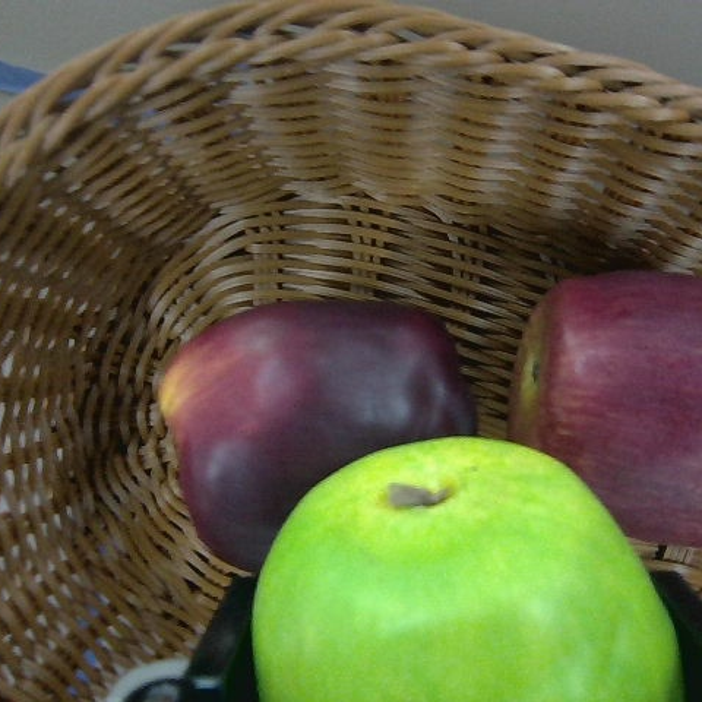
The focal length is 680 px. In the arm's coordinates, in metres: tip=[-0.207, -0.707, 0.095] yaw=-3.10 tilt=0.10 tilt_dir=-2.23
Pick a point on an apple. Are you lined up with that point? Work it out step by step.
Apple: at (452, 569)
Spot straight below the gripper: (448, 586)
Error right in the image ≈ -0.005 m
Error up in the image ≈ 0.021 m
Image right, in the arm's axes = (cos(yaw), sin(yaw)) = (cos(-3.10), sin(-3.10)) = (-0.999, -0.042)
Image up, in the arm's axes = (-sin(yaw), cos(yaw)) = (0.042, -0.999)
Move = error right × image right + error up × image up = -0.005 × (-0.999, -0.042) + 0.021 × (0.042, -0.999) = (0.006, -0.021) m
New position = tip + move = (-0.207, -0.707) + (0.006, -0.021) = (-0.201, -0.728) m
Length of the move = √(0.006² + (-0.021)²) = 0.022 m
Lined up (within 0.02 m)? 0.022 ≥ 0.02, so no
